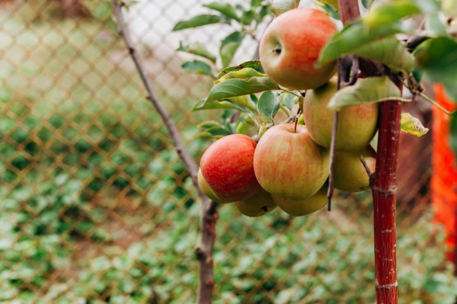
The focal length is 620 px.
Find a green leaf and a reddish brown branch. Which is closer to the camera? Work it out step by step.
Green leaf: at (356, 38), depth ≈ 47.7 cm
Reddish brown branch: at (386, 201), depth ≈ 59.8 cm
Comparison: 47.7 < 59.8
Closer: green leaf
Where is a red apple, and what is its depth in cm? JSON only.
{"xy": [297, 48], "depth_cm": 55.6}
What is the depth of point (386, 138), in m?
0.566
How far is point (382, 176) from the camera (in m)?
0.589
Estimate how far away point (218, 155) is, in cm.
73.0
